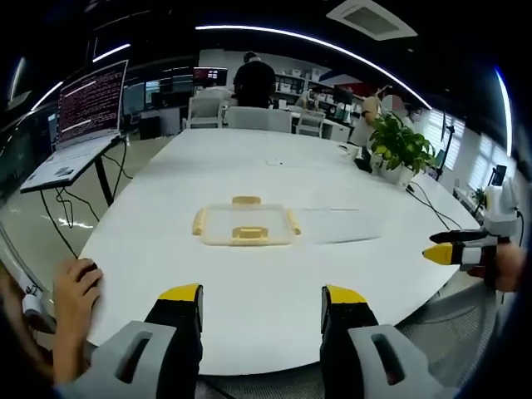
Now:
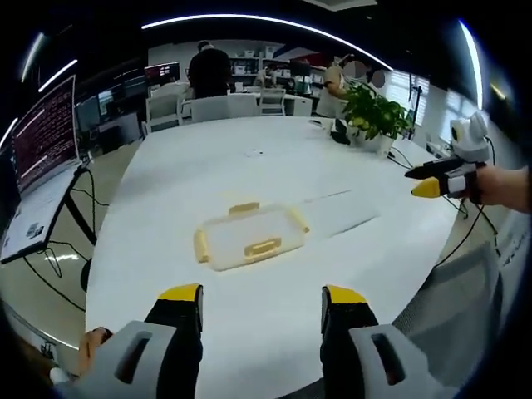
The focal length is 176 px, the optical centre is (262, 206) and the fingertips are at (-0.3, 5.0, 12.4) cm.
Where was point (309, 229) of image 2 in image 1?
[301, 231]
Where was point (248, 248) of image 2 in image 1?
[236, 229]
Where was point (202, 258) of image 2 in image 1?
[196, 231]
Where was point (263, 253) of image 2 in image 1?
[249, 239]
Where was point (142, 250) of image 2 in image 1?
[149, 216]
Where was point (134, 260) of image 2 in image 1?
[140, 223]
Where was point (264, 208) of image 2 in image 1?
[265, 205]
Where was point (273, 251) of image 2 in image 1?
[260, 240]
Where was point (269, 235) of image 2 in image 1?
[262, 228]
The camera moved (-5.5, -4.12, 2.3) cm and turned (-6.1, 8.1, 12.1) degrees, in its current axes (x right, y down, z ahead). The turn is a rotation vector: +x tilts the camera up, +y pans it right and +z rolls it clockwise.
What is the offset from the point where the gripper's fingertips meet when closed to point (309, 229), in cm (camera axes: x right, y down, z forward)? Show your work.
Match in image 1: (301, 231)
Lens distortion: small
With the camera's turn undone = (301, 231) rotated by (6.1, -8.1, -12.1) degrees = (278, 206)
Disparity in x = 278 − 309 = -31 px
Pixels from centre = 278 − 262 = 16 px
Depth = (focal length × move right − pixels from centre × move ahead) / disparity = (176 × (-5.5) − 16 × 2.3) / (-31) = (-968 − 36.8) / (-31) = -1004.8 / (-31) = 32.4 cm
Right of the camera ≈ 8.9 cm
Down from the camera ≈ 4.3 cm
From the fingertips = (right, down, depth) − fingertips = (8.9, 4.3, 32.4) − (-0.3, 5.0, 12.4) = (9.2, -0.7, 20.0) cm
Is that point where the fingertips would close? no
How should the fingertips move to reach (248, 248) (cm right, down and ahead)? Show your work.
Match in image 1: (236, 229)
Lens distortion: small
With the camera's turn undone = (236, 229) rotated by (6.1, -8.1, -12.1) degrees = (214, 218)
Disparity in x = 214 − 248 = -34 px
Pixels from centre = 214 − 262 = -48 px
Depth = (focal length × move right − pixels from centre × move ahead) / disparity = (176 × (-5.5) − (-48) × 2.3) / (-34) = (-968 − (-110.4)) / (-34) = -857.6 / (-34) = 25.2 cm
Right of the camera = (x − centre x) × depth / focal length = (248 − 262) × 25.2 / 176 = -2.0 cm
Down from the camera = (y − centre y) × depth / focal length = (248 − 206) × 25.2 / 176 = 6.0 cm
From the fingertips = (right, down, depth) − fingertips = (-2.0, 6.0, 25.2) − (-0.3, 5.0, 12.4) = (-1.7, 1.0, 12.8) cm
Is that point where the fingertips would close? no
